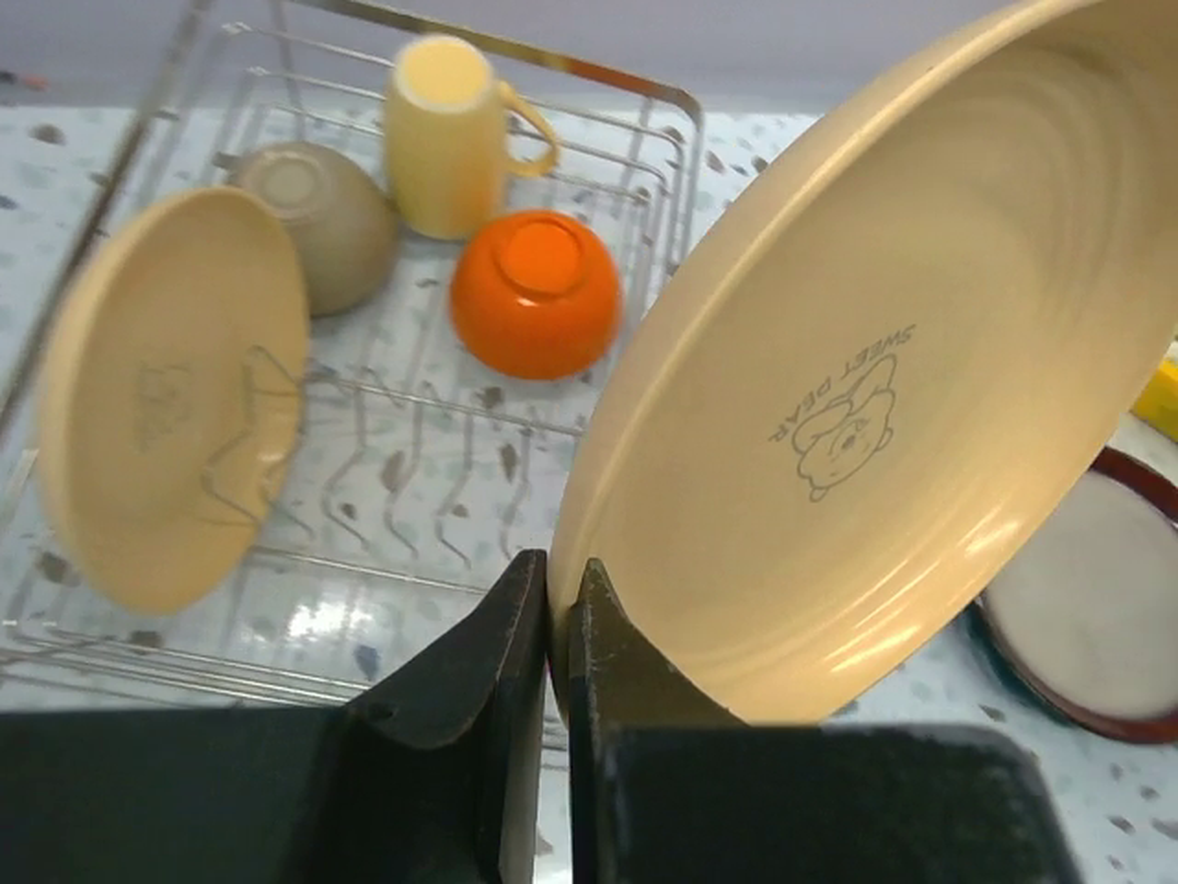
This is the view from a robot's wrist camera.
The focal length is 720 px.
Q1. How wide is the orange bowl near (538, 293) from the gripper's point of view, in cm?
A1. 10.7 cm

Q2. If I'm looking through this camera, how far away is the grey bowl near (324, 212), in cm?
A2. 41.0 cm

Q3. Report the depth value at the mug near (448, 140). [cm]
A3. 40.9 cm

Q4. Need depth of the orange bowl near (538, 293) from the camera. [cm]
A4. 42.1 cm

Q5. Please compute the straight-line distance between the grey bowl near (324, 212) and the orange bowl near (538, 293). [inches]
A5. 5.1 in

